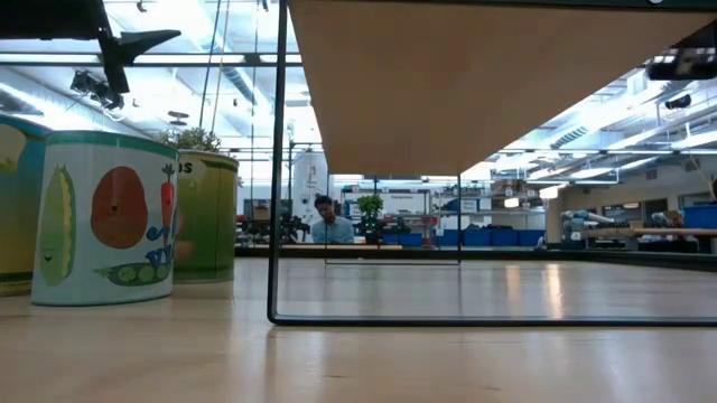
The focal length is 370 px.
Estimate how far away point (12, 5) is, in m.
0.377
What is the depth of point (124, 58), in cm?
45.8
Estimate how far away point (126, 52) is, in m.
0.460
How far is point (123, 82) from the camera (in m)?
0.463
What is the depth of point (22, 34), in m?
0.398
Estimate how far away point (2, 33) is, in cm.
38.8
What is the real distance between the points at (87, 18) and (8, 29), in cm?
7.5
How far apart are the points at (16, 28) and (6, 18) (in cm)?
1.2
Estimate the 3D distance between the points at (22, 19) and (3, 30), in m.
0.022
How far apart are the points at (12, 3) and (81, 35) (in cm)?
6.0
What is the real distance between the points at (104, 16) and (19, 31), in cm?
8.5
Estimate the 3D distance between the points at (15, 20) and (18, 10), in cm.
1.1
